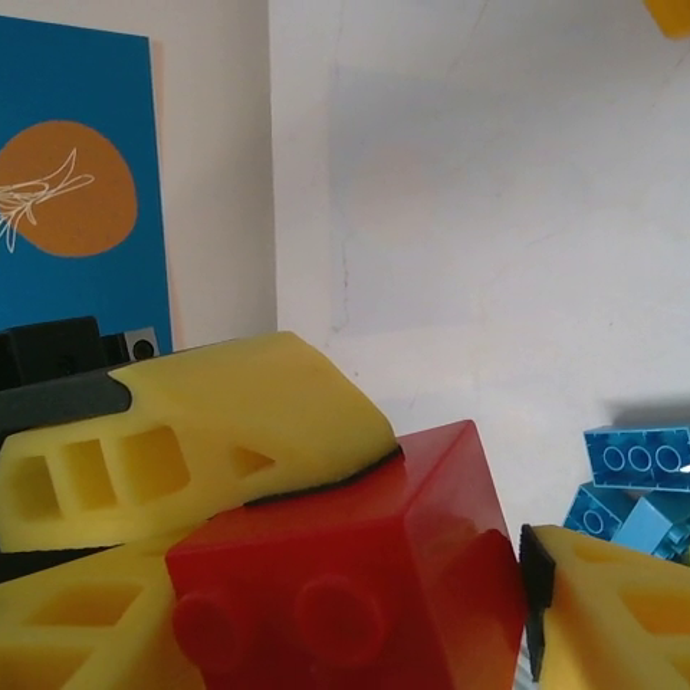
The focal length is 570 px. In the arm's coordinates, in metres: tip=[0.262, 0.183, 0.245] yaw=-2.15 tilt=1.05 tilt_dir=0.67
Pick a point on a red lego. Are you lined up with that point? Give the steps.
Red lego: pixel (347, 574)
Going straight down, the gripper lands: right of the picture
Offset right in the picture ≈ 0.022 m, after correcting for the viewing angle (in raw pixels, the point is left of the landing spot)
Offset up in the picture ≈ 0.014 m
Picture right, in the arm's axes = (cos(yaw), sin(yaw)) = (cos(-2.15), sin(-2.15)) = (-0.547, -0.837)
Picture up, in the arm's axes = (-sin(yaw), cos(yaw)) = (0.837, -0.547)
Move = offset right × picture right + offset up × picture up = 0.022 × (-0.547, -0.837) + 0.014 × (0.837, -0.547) = (0.000, -0.026) m
Goal = tip + move = (0.262, 0.183) + (0.000, -0.026) = (0.262, 0.157) m
Distance to move = √(0.000² + (-0.026)²) = 0.026 m
Lined up (within 0.02 m)? 0.026 ≥ 0.02, so no
